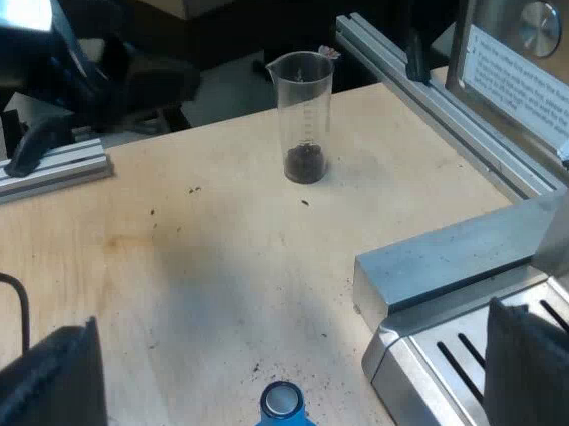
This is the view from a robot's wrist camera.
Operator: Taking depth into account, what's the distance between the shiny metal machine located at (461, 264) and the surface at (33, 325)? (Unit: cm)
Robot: 32.1 centimetres.
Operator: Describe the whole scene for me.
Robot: A light wooden work surface holds a clear beaker with some dark material in the bottom, and small dark specks are scattered around. Shiny metal equipment with a slotted tray stands on the right, and a blue object with a round metallic top is at the bottom edge. Metal rails run along parts of the table, and dark gripper parts show in the lower corners.
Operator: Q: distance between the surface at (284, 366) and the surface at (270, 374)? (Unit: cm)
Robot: 1.2 centimetres.
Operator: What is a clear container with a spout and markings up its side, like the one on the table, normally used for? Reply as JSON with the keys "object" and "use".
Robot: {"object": "measuring beaker", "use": "measuring and pouring liquids or loose materials"}
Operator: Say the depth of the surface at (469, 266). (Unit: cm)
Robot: 43.0 centimetres.
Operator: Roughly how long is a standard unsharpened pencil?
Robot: A standard unsharpened pencil is about 19 centimetres long.
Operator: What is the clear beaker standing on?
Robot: The wooden table
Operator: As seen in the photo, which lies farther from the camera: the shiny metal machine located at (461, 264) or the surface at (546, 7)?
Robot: The shiny metal machine located at (461, 264).
